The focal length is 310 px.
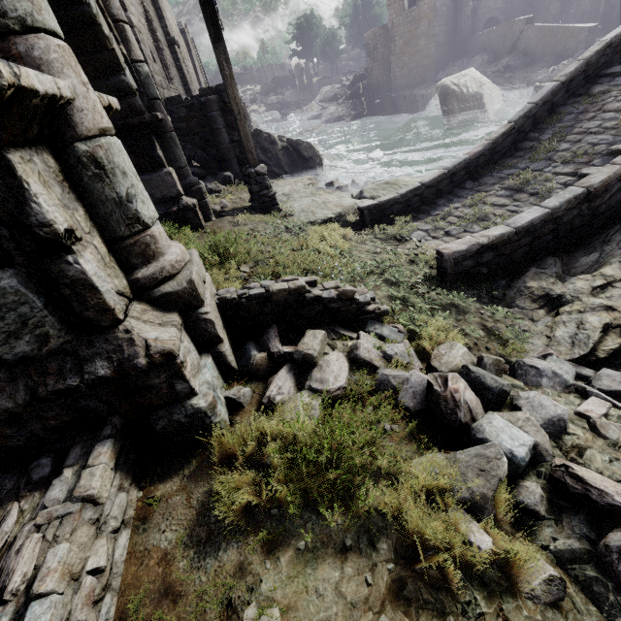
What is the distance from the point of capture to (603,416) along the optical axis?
3059 millimetres

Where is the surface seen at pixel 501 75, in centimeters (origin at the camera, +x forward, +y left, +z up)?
(2847, -1748, 2157)

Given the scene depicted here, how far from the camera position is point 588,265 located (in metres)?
5.44

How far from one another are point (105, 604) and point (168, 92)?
16.7m

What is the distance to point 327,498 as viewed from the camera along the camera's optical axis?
2338 mm

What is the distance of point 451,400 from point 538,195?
21.8 feet

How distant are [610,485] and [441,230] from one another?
6.36 metres

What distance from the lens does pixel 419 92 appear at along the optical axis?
35.2 meters

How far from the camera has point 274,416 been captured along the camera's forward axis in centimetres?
306

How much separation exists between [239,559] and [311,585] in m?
0.52

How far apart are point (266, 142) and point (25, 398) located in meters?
15.9

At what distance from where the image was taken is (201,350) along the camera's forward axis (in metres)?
3.22

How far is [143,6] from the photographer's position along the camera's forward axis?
13.4 meters

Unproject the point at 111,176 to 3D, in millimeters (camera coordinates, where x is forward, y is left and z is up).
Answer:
(2484, 1595, 1075)

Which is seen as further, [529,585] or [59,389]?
[59,389]

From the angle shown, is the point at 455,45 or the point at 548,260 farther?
the point at 455,45

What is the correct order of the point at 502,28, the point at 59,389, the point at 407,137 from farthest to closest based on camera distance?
the point at 502,28
the point at 407,137
the point at 59,389

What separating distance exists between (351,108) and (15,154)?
163 feet

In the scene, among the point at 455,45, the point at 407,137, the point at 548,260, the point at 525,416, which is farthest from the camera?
the point at 455,45

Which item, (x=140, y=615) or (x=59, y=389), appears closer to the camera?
(x=140, y=615)

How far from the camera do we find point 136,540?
2242mm

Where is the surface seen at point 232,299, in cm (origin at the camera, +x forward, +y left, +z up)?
(357, 90, 13)

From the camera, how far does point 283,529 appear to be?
228 cm
